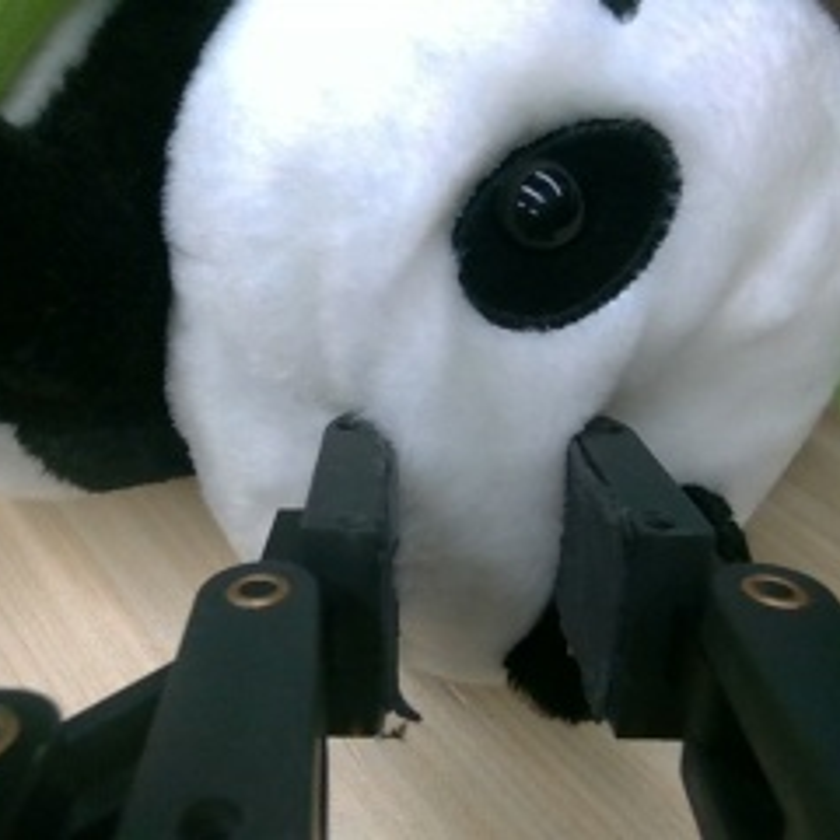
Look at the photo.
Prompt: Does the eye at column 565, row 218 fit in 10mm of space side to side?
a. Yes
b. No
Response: b

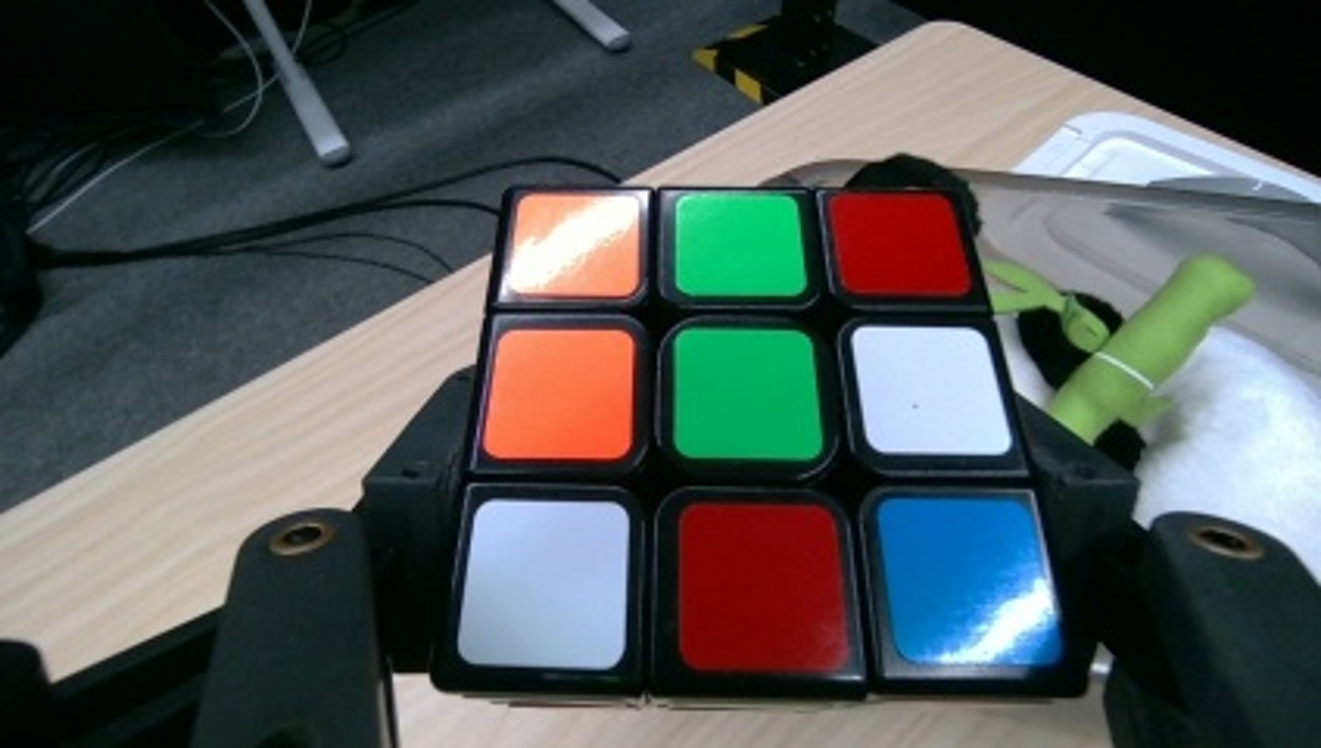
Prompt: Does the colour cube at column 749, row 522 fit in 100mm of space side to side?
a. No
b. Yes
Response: b

